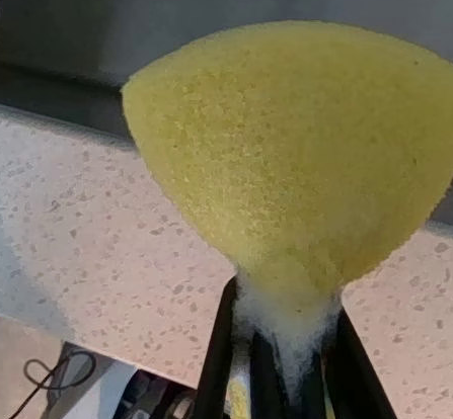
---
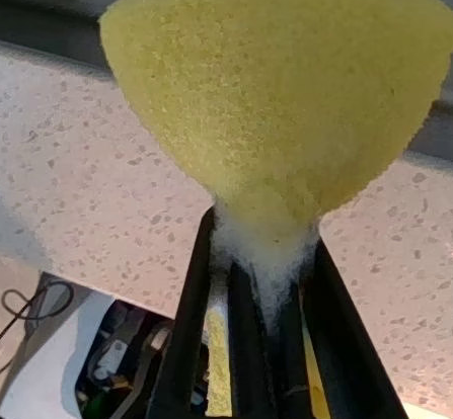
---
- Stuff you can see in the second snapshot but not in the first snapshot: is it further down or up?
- down
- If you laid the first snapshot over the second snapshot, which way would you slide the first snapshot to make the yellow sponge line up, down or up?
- up
